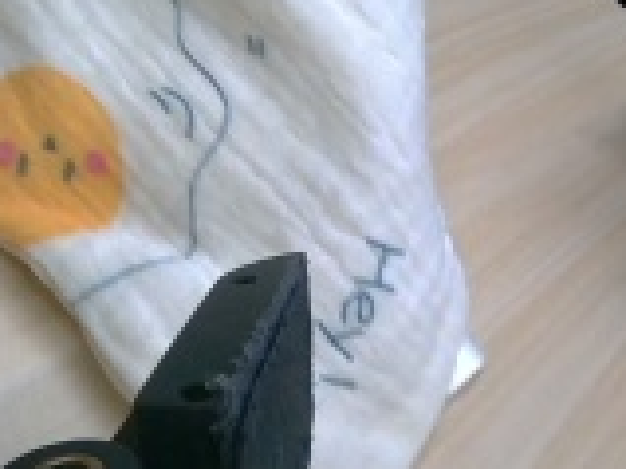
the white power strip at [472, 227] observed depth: Can't see any white power strip
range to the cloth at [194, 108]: 0.166 m
